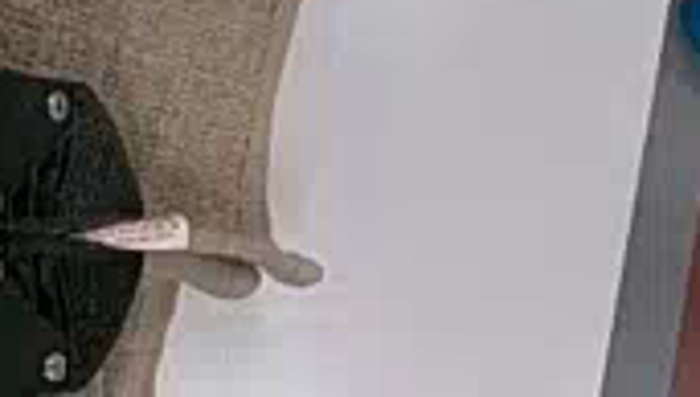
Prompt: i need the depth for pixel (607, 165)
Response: About 37.1 cm.

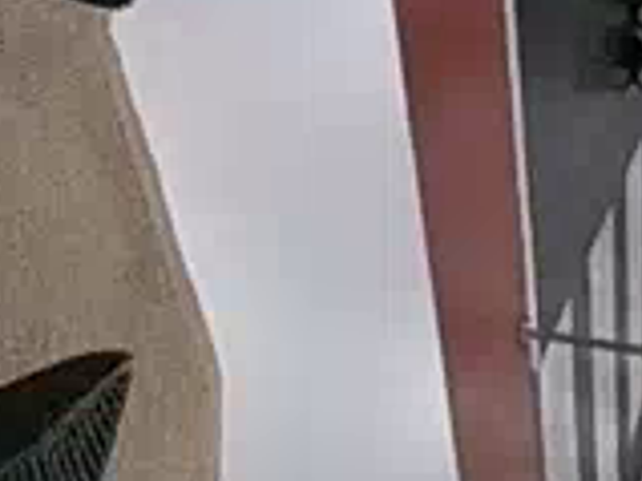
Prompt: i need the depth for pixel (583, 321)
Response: About 464.6 cm.

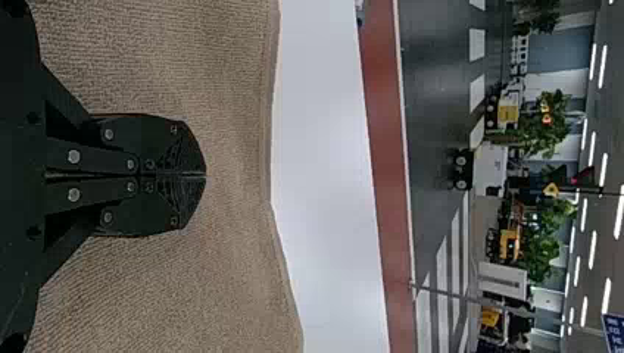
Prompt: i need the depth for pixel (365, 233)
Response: About 45.9 cm.

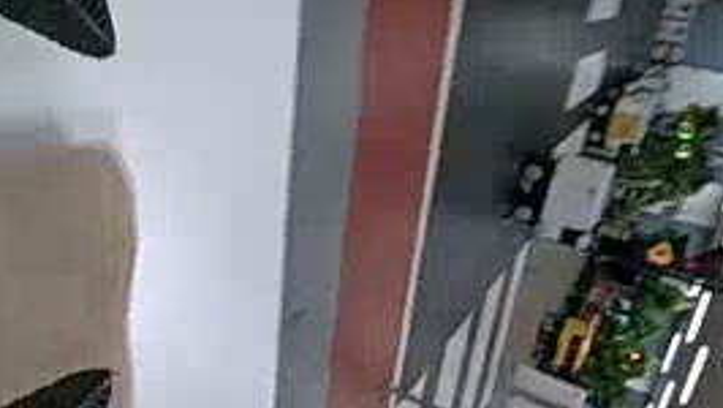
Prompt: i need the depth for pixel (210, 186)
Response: About 40.2 cm.

